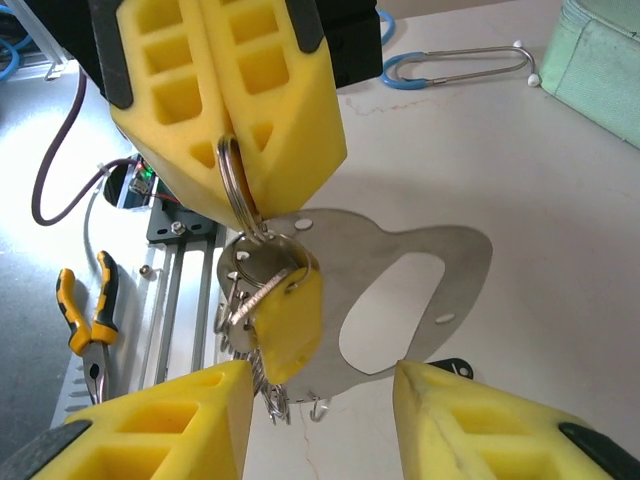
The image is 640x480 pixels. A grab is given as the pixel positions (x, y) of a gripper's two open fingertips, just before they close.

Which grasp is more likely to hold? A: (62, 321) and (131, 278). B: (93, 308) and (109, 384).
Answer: A

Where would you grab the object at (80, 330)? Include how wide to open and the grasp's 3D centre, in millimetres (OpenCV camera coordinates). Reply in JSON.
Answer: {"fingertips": [[64, 341], [130, 311]], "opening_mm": 60, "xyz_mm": [-192, 75, 341]}

